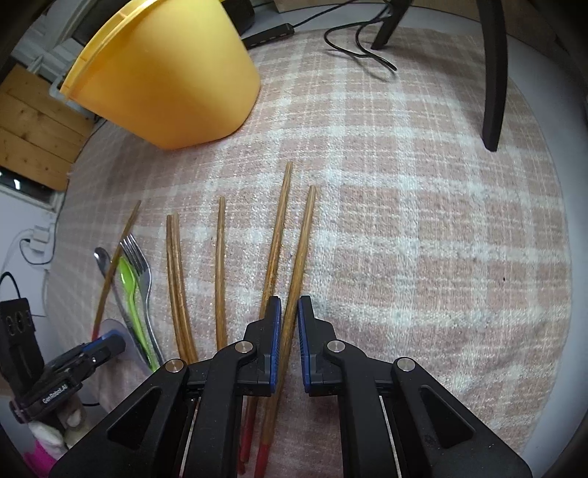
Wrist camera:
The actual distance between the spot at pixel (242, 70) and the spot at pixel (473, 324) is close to 239mm.
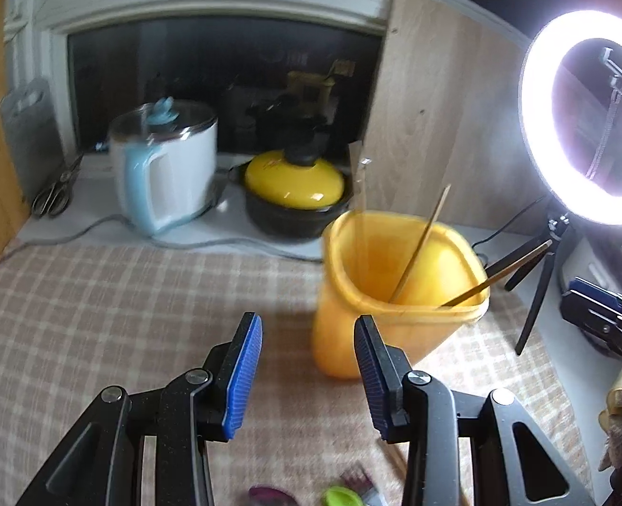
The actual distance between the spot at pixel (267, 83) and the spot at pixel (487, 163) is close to 452mm.
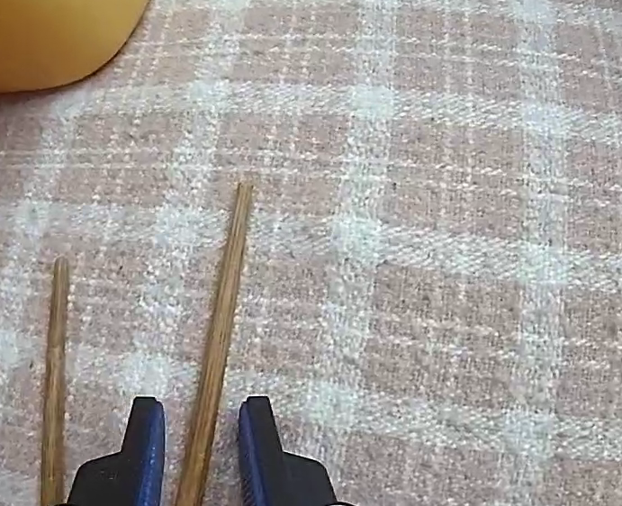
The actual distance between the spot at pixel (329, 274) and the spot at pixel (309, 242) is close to 9mm.
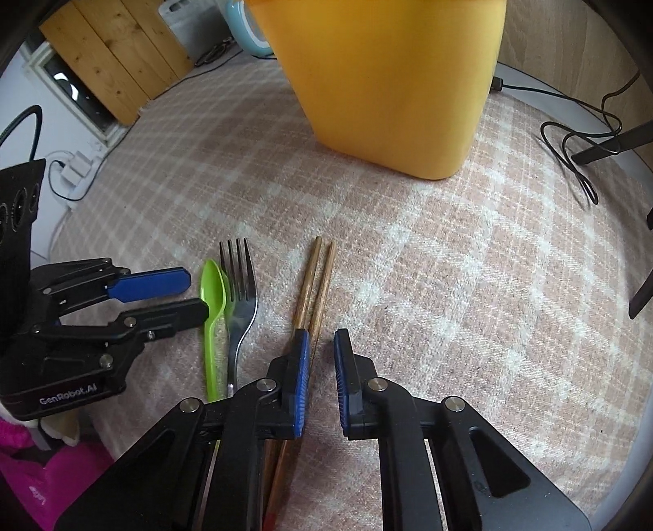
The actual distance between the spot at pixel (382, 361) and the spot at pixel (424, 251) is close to 66mm.
